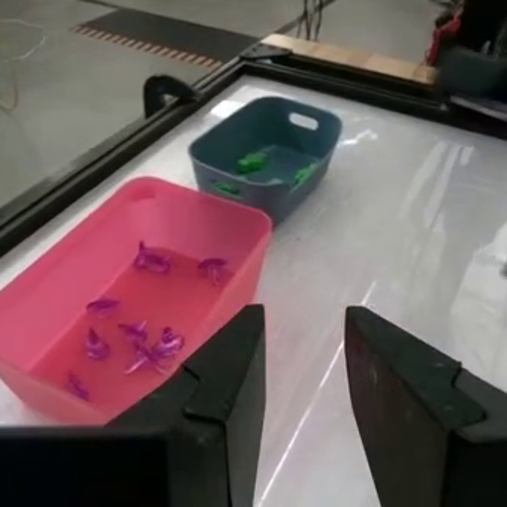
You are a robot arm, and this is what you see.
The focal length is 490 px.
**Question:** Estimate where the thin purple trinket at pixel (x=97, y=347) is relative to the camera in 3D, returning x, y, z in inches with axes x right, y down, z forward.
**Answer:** (-4.5, 2.9, 13.3)

